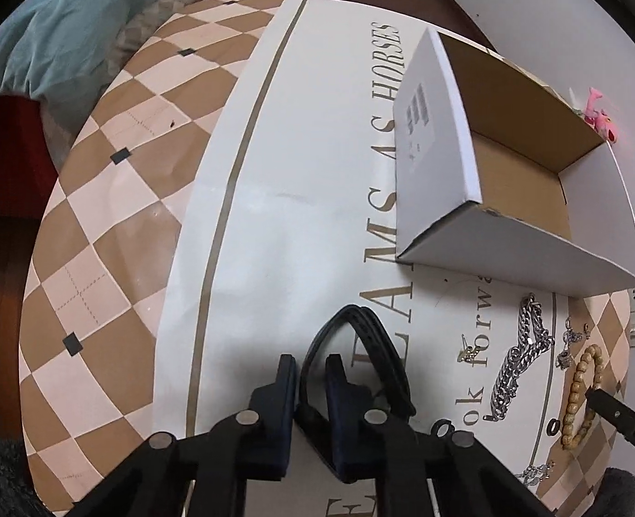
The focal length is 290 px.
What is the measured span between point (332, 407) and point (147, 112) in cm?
21.5

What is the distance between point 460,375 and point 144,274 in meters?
0.179

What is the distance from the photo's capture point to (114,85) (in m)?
0.166

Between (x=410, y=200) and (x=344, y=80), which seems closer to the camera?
(x=410, y=200)

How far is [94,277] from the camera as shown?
125 millimetres

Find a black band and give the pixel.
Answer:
[364, 330]

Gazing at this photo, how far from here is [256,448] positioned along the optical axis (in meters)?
0.066

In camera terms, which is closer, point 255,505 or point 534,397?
point 255,505

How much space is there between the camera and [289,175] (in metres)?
0.153

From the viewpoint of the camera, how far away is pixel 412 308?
0.140 m

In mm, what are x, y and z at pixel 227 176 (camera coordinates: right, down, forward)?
(-49, -47, 149)

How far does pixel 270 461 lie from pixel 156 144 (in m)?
0.182

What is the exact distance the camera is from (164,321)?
0.124 metres

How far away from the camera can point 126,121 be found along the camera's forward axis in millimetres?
155

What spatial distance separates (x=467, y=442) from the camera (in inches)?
2.41

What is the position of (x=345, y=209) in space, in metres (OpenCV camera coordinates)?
(0.015, -0.026, 0.151)

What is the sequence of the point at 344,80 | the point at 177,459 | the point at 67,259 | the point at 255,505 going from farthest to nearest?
1. the point at 344,80
2. the point at 67,259
3. the point at 255,505
4. the point at 177,459

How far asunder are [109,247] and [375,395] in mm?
166
